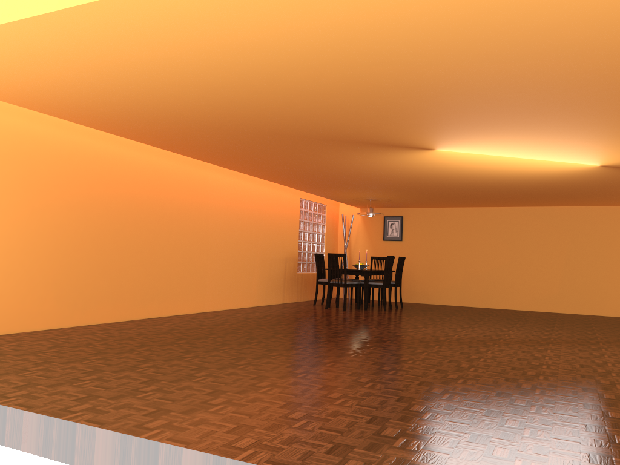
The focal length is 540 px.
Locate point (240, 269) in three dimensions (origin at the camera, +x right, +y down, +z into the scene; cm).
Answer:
(-94, 51, 730)

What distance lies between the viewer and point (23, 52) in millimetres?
2842

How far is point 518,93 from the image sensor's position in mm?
3192

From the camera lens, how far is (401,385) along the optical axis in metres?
2.98

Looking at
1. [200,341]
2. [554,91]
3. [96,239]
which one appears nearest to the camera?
[554,91]

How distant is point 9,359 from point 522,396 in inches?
118

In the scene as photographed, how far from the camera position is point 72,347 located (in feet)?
12.4

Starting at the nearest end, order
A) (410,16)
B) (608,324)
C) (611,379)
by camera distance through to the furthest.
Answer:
(410,16) → (611,379) → (608,324)

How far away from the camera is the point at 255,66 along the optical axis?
9.55 ft

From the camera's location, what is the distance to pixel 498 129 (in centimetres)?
403

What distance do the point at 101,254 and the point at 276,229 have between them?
3.39m

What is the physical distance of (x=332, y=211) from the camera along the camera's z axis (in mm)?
10100

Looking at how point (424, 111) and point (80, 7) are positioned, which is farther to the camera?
point (424, 111)

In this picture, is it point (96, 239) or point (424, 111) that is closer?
point (424, 111)

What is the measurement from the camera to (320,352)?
3999 mm

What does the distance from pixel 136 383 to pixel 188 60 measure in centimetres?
172

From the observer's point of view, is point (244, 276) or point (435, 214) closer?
point (244, 276)

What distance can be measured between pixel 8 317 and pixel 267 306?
3.89 m

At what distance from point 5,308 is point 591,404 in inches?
164

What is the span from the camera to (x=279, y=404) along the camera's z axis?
2.50 m

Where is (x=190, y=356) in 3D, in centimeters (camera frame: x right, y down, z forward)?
(-81, 84, 363)

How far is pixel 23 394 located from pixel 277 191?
5916 mm

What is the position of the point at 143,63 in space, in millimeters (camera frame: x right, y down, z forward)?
(-912, -922, 2937)
